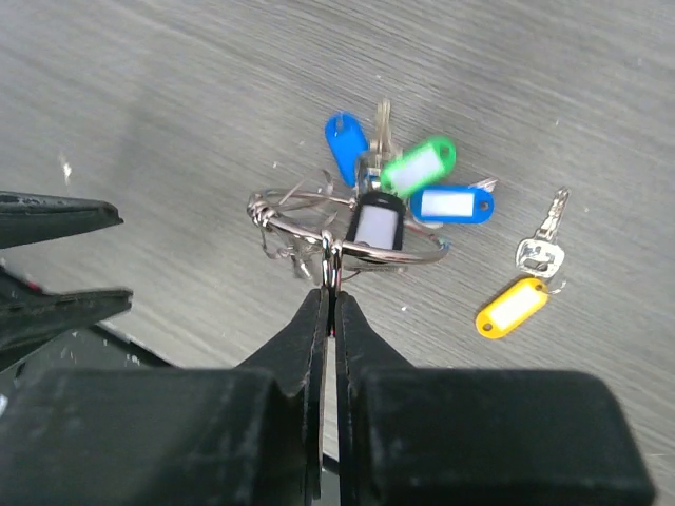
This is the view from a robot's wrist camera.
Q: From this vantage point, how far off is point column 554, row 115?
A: 0.232 m.
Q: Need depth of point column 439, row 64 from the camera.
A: 0.240 m.
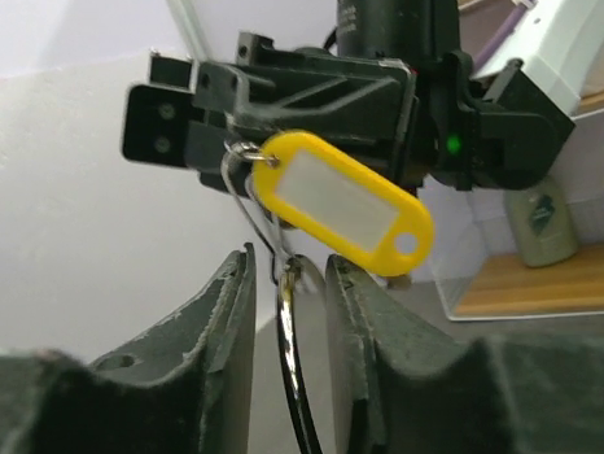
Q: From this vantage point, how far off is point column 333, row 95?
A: 0.187 m.
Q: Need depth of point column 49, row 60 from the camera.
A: 0.805 m.
